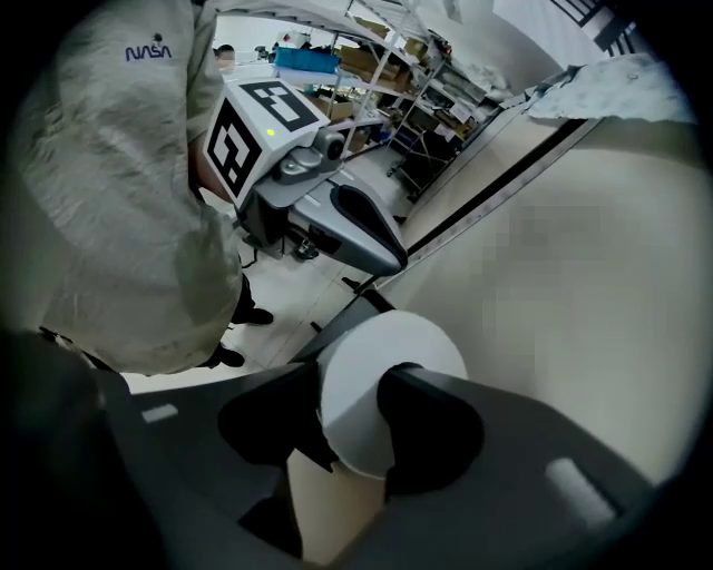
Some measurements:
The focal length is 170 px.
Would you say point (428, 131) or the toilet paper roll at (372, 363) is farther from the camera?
The more distant is point (428, 131).
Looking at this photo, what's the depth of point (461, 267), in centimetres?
I'd say 30.1 cm.
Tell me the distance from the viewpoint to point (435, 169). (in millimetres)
1773 mm, roughly.
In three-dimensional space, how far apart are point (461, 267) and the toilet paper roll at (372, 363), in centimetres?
The distance is about 30.9 cm.
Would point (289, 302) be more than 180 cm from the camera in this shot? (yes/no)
No.
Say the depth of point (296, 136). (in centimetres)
Maybe 8.6 cm.
